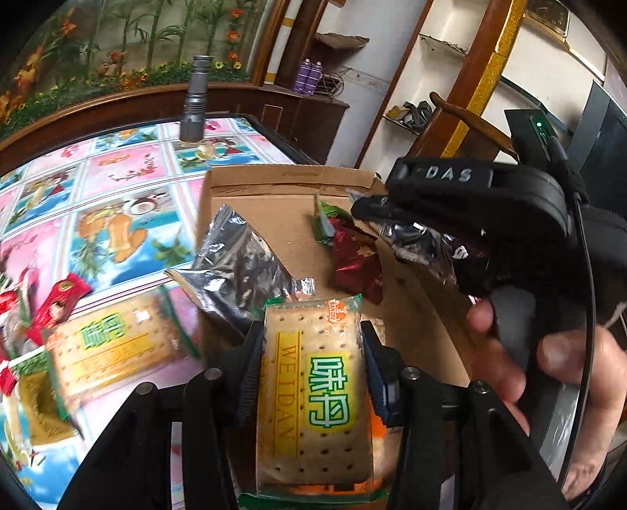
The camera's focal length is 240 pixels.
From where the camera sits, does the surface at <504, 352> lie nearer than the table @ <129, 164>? yes
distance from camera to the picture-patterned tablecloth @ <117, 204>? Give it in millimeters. Its depth is about 197 mm.
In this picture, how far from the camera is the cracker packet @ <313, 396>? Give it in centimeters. The depth is 8.7 cm.
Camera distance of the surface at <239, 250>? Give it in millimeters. Roughly 144 mm.
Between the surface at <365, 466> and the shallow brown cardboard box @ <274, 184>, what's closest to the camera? It's the surface at <365, 466>.
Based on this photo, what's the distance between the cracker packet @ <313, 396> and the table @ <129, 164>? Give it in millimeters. I get 360 mm.
